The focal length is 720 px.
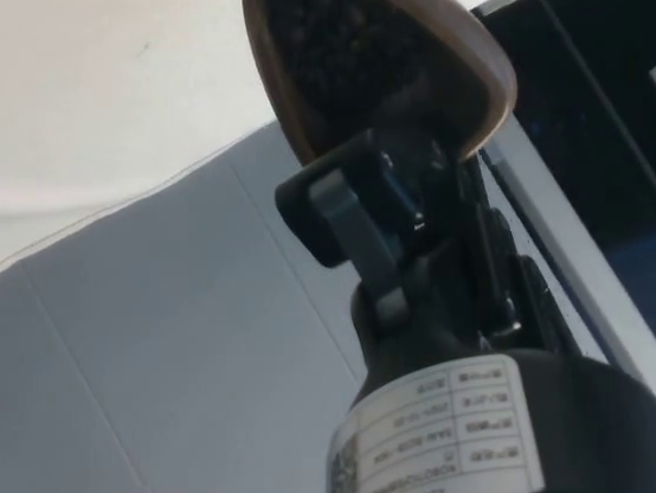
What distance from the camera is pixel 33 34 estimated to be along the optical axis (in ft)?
1.206

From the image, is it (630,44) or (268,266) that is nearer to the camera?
(268,266)

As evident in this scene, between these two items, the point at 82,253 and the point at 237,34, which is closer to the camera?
the point at 237,34

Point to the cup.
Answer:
(433, 39)

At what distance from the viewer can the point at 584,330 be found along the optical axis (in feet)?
4.479

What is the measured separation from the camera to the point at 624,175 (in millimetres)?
2554

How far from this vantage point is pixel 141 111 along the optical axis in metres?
0.524

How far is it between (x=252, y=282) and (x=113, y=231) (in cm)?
26.0

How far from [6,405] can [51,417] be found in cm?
7.9

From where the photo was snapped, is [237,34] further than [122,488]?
No

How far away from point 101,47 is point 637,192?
257.4 cm

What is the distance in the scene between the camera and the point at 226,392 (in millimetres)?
1278

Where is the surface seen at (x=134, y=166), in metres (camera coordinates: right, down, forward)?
(-0.164, -0.068, 0.618)

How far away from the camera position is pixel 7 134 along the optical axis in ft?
1.464

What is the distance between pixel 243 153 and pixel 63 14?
0.941 meters

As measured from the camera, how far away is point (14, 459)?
1.252m

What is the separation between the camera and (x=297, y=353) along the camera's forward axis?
129.1 centimetres

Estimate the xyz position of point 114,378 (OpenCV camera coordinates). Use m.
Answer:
(-0.372, 0.230, 1.267)
